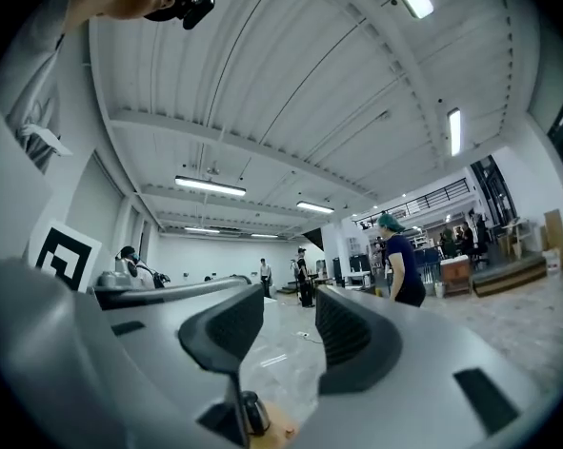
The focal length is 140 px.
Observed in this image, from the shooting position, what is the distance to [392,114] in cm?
120.0

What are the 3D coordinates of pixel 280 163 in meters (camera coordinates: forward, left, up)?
(1.909, 0.019, 0.863)

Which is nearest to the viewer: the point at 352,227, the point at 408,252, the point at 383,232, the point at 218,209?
the point at 408,252

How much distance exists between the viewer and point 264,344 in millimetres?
1892

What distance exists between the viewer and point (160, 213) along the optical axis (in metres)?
3.60

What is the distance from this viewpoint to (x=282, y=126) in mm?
1515

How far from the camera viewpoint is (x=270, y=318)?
2.51 metres

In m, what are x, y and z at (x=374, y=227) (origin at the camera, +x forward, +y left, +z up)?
(4.567, -3.346, -0.149)

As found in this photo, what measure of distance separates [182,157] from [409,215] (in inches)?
248.98

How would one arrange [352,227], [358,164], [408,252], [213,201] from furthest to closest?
[352,227], [213,201], [358,164], [408,252]

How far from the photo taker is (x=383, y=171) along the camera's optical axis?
2408 mm

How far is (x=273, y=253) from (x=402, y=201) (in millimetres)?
5148

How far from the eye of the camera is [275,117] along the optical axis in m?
1.40

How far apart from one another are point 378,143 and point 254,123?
5.937ft

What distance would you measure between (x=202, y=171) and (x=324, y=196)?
2.73m

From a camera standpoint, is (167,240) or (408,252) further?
(167,240)

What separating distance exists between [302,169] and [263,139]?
0.74 meters

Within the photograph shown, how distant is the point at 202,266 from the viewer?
4486 mm

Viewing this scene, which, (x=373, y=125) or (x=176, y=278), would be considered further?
(x=176, y=278)

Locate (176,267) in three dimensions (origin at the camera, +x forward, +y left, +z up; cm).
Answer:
(408.0, 342.4, -143.6)

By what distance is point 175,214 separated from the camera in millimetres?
3863

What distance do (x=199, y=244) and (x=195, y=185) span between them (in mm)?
3203

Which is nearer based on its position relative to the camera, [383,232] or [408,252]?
[408,252]
